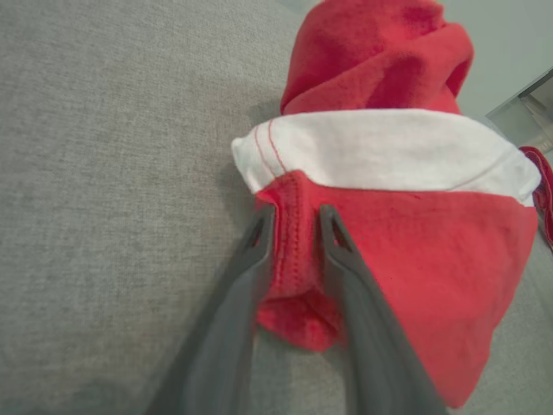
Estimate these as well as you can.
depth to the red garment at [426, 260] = 11 cm
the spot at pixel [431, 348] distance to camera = 10 cm
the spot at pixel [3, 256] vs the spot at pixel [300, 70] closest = the spot at pixel [3, 256]
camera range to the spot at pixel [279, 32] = 23 cm
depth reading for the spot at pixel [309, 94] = 12 cm
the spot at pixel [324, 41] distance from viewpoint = 11 cm
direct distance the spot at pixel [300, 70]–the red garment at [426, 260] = 10 cm
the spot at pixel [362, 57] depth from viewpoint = 11 cm
